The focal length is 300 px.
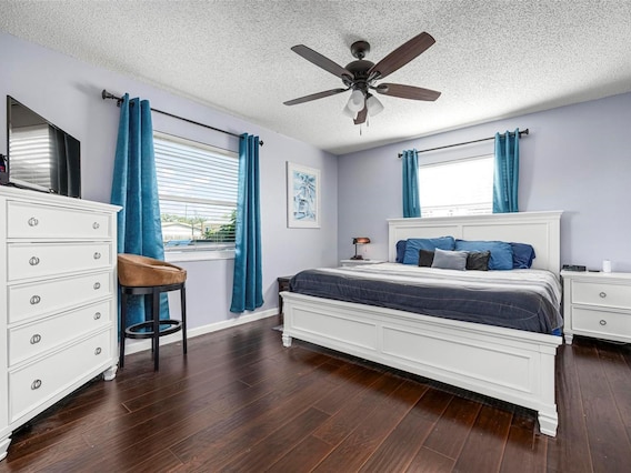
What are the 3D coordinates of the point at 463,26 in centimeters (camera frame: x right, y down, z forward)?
(107, -151, 210)

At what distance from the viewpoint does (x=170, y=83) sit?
307 cm

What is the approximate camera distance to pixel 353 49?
7.60 feet

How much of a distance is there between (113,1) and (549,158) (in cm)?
436

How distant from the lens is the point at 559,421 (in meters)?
1.69

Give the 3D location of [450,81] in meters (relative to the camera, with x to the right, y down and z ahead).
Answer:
(1.33, -1.52, 2.86)

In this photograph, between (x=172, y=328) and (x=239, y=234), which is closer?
(x=172, y=328)

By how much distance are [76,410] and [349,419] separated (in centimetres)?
171

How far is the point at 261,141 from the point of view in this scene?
402cm

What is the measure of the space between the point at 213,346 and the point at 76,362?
3.97 feet

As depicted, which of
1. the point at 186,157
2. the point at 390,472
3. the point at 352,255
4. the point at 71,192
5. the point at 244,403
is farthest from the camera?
the point at 352,255

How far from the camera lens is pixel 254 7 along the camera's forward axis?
6.54 ft

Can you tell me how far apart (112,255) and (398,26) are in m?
2.74

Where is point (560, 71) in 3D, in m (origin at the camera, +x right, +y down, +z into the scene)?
(2.25, -1.51, 2.63)

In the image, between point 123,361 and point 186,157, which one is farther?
point 186,157

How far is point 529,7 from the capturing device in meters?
1.89

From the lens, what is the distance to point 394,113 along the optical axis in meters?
3.64

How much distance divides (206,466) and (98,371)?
129 cm

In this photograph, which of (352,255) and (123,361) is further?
(352,255)

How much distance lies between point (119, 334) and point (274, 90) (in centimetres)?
273

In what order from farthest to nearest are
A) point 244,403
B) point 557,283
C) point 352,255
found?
point 352,255 > point 557,283 > point 244,403

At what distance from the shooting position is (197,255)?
3490 millimetres

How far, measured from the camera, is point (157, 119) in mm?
3181
